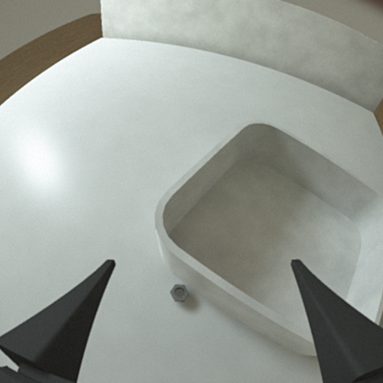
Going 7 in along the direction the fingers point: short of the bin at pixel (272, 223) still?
No
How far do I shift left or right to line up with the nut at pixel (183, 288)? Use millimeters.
23 mm left
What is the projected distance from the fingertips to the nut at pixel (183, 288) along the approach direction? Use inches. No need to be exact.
Approx. 2 in
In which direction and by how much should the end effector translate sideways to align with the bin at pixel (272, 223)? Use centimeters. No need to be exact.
8 cm right
